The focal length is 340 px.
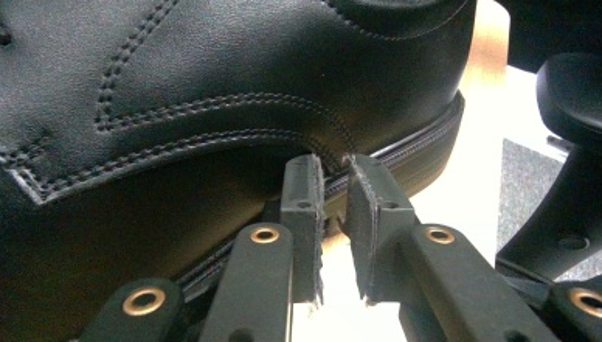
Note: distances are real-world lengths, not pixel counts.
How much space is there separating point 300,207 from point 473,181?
0.483ft

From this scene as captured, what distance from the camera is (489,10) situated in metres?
0.31

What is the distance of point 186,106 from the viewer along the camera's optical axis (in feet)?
0.28

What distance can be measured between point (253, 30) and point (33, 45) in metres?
0.05

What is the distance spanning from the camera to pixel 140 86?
0.276 ft

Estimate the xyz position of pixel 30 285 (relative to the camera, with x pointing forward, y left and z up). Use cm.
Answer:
(10.1, 8.2, -3.4)

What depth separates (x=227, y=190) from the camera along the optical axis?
0.10m

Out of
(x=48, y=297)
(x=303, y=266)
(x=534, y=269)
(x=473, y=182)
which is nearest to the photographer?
(x=303, y=266)

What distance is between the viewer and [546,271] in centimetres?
33.4

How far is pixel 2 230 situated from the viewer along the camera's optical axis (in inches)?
3.50

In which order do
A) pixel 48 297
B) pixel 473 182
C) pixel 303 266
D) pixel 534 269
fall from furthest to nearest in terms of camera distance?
pixel 534 269 → pixel 473 182 → pixel 48 297 → pixel 303 266

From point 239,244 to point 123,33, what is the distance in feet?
0.18

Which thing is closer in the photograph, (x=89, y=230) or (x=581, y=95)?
(x=89, y=230)

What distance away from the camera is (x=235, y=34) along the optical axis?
85mm

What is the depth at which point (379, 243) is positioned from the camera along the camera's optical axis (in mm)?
77

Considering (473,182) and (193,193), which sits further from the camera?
(473,182)

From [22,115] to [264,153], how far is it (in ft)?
0.21

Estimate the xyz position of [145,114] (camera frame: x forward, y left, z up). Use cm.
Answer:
(8.2, 3.8, 1.4)

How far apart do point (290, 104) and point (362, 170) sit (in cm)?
2.8

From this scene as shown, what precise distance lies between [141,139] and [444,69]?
0.12 meters

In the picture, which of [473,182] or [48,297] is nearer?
[48,297]

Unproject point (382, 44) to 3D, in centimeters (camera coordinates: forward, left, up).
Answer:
(12.2, -3.0, 4.6)

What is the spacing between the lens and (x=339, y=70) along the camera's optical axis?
0.12 m
